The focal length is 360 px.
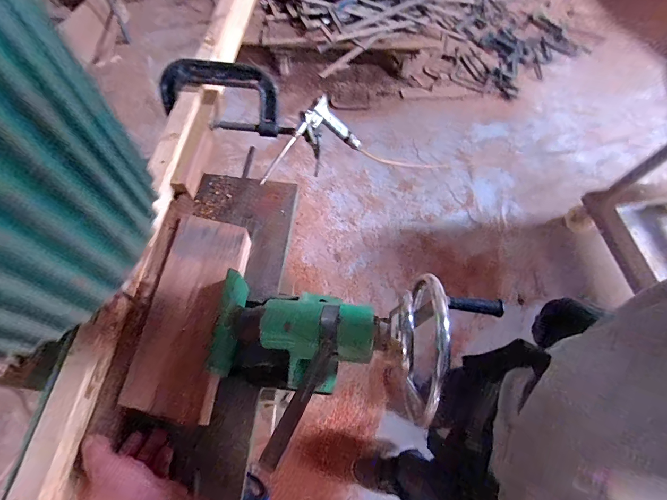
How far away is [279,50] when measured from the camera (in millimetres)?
1749

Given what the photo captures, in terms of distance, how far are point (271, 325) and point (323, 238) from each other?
1078 mm

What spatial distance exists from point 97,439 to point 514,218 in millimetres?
1633

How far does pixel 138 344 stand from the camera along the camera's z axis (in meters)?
0.449

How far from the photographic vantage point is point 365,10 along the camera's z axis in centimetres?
172.9

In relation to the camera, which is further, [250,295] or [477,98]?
[477,98]

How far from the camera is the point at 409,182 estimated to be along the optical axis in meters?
1.642

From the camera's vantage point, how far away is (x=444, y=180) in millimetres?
1607

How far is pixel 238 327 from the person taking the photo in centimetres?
48.1

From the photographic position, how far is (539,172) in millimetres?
1779

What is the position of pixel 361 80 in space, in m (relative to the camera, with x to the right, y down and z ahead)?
(0.148, -0.879, 1.866)

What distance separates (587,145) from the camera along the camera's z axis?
176.5cm

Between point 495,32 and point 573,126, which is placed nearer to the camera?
point 573,126

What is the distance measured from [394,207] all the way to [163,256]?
3.990 feet

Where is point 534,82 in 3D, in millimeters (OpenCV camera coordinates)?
(1077, -901, 1925)

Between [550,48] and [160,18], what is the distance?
87.87 inches

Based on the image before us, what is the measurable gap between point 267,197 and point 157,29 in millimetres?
1988

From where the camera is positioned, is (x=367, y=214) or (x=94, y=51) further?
(x=94, y=51)

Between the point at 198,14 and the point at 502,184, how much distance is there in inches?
75.91

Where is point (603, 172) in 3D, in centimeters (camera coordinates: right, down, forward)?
(129.1, -37.0, 172.0)

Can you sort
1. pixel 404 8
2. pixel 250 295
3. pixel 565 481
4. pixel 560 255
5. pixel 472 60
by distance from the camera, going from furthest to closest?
pixel 472 60 > pixel 404 8 > pixel 560 255 > pixel 250 295 > pixel 565 481

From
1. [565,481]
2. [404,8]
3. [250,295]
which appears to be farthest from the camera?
[404,8]

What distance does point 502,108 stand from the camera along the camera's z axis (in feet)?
6.200
